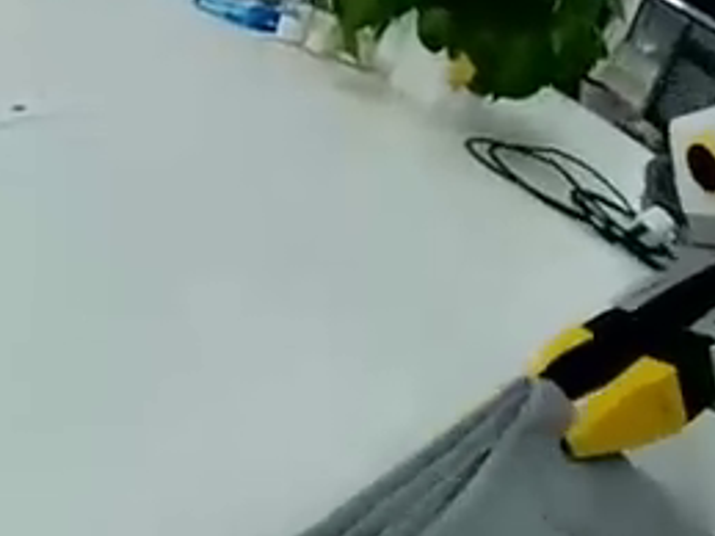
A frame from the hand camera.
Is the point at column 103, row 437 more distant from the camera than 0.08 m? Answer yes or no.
yes
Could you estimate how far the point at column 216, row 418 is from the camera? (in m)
It's about 0.214 m away.
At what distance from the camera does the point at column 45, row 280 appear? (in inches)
Looks like 9.5 in.
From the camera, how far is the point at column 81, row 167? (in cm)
33.4 cm.
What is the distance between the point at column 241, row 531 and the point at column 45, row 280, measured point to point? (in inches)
Just about 5.8 in.
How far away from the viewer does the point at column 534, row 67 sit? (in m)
0.635 m from the camera.
